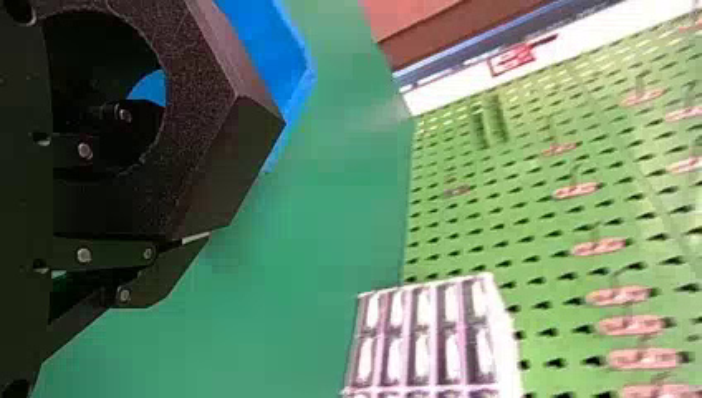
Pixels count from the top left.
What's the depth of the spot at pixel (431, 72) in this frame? 3471 mm
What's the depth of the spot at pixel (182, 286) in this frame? 340 mm
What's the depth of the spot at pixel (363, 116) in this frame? 877 mm
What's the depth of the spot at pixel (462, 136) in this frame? 1072 mm
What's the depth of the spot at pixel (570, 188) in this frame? 748 mm
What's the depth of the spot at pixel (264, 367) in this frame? 400 mm
